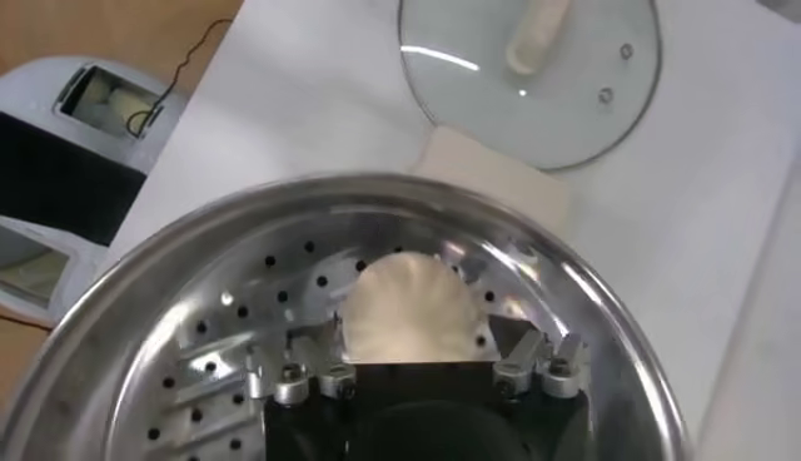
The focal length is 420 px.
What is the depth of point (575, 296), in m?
0.24
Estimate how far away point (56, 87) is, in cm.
89.0
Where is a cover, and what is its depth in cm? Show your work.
Location: (565, 87)
Opposite edges: (409, 85), (655, 85)
Size in the image = 655 - 409 = 246 px
True size ≈ 26.6 cm
Distance = focal length · true size / size in the image = 420 · 26.6 / 246 = 45.4 cm
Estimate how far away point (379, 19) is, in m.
0.43
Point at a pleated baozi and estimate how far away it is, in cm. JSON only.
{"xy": [403, 305], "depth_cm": 23.3}
